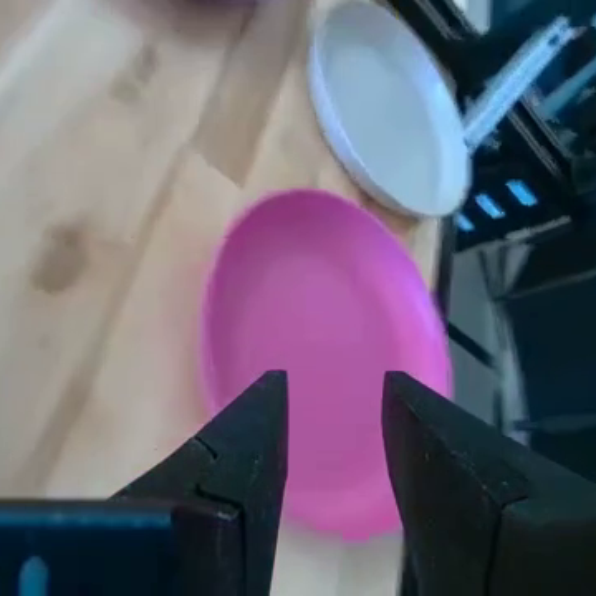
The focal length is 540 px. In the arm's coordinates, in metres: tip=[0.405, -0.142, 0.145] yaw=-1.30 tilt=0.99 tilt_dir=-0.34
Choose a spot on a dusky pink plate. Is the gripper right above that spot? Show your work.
Dusky pink plate: at (317, 308)
Spot straight below the gripper: (71, 462)
Offset right in the image ≈ 0.134 m
Offset up in the image ≈ 0.102 m
Image right, in the arm's axes = (cos(yaw), sin(yaw)) = (cos(-1.30), sin(-1.30)) = (0.267, -0.964)
Image up, in the arm's axes = (-sin(yaw), cos(yaw)) = (0.964, 0.267)
Move = offset right × image right + offset up × image up = 0.134 × (0.267, -0.964) + 0.102 × (0.964, 0.267) = (0.134, -0.102) m
Target = tip + move = (0.405, -0.142) + (0.134, -0.102) = (0.539, -0.244) m
Length of the move = √(0.134² + (-0.102)²) = 0.168 m
Lined up (within 0.02 m)? 0.168 ≥ 0.02, so no
